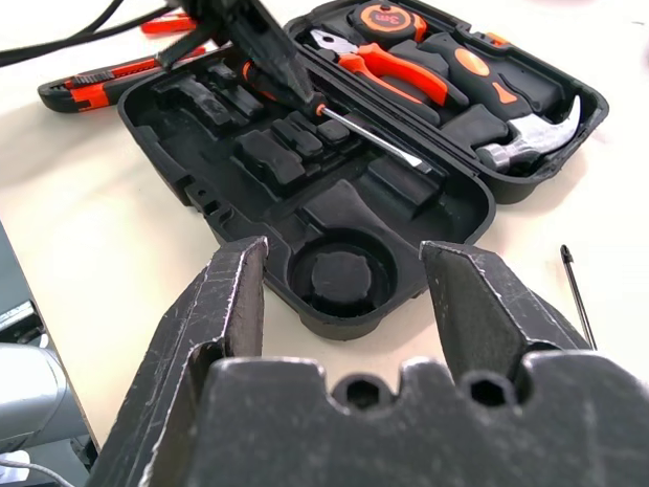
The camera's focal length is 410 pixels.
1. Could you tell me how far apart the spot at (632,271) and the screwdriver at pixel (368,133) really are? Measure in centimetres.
Approximately 18.0 cm
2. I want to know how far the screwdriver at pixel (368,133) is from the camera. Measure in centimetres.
Approximately 28.0 cm
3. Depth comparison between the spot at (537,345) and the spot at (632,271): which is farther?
The spot at (632,271)
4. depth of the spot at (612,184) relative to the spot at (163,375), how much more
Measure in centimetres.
Approximately 22.5 cm
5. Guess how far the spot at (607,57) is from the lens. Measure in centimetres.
Approximately 39.3 cm
